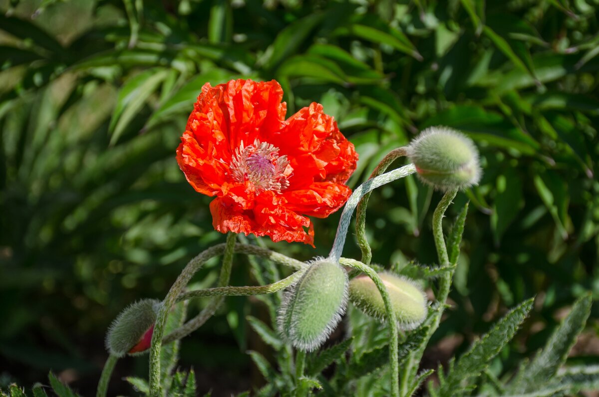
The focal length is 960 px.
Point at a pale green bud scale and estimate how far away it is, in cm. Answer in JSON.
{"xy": [314, 305], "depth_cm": 45.8}
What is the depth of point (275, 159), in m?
0.54
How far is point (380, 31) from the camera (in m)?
0.69
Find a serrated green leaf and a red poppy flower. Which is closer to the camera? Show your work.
Serrated green leaf: pixel (555, 348), depth ≈ 61.7 cm
Red poppy flower: pixel (264, 160), depth ≈ 53.3 cm
Comparison: 53.3 < 61.7
Closer to the camera: red poppy flower
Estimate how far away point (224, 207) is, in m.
0.49
